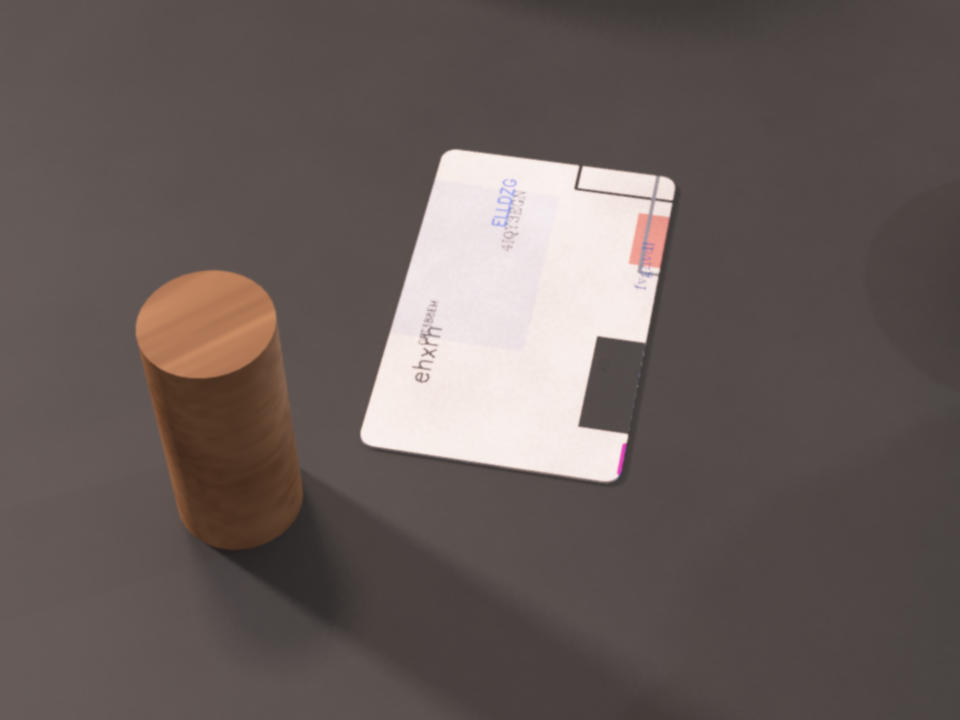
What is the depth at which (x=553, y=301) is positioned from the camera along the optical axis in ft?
1.396

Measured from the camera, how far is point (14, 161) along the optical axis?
1.497 ft

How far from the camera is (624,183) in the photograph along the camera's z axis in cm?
44.7

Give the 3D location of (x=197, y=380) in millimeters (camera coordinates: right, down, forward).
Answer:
(-50, 4, 346)

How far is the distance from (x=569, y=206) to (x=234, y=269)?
0.076 meters

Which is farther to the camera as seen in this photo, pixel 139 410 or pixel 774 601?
pixel 139 410

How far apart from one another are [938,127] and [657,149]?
6.6 cm

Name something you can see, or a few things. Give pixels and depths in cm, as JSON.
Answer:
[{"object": "card", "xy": [523, 317], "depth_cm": 42.3}]

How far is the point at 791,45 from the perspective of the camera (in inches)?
18.74

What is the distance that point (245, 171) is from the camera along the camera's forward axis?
1.486ft

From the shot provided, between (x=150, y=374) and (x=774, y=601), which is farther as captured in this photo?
(x=774, y=601)

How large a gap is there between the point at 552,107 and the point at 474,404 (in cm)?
9.0

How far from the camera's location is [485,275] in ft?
1.413

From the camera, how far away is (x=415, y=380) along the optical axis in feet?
1.354

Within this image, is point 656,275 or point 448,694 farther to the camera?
point 656,275

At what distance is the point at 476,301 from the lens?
16.77 inches

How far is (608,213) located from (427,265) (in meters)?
0.043

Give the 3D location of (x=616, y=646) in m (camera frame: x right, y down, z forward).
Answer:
(0.026, 0.054, 0.373)
